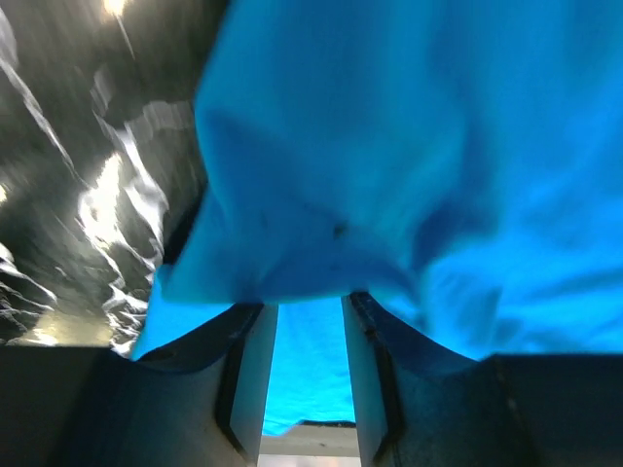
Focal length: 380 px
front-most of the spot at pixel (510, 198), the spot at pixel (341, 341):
the spot at pixel (510, 198)
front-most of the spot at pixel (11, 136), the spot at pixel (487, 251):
the spot at pixel (11, 136)
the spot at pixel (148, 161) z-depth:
102 mm
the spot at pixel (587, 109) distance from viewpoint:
95 mm
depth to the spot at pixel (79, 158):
100 mm
